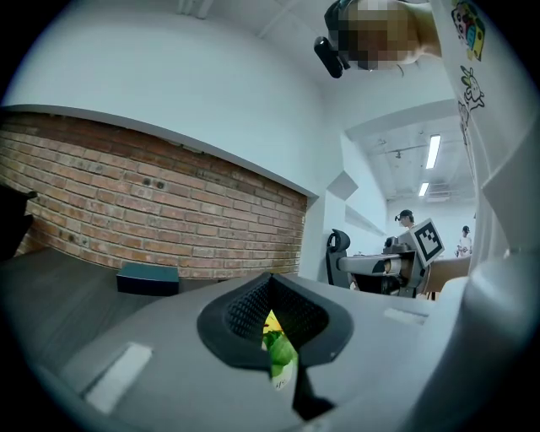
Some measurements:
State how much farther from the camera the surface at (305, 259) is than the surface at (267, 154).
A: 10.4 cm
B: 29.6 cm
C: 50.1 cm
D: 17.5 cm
B
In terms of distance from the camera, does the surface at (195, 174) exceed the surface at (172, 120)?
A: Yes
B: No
A
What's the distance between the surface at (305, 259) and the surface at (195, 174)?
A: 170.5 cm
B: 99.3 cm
B
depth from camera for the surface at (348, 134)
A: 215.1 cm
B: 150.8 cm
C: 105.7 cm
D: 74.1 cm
C
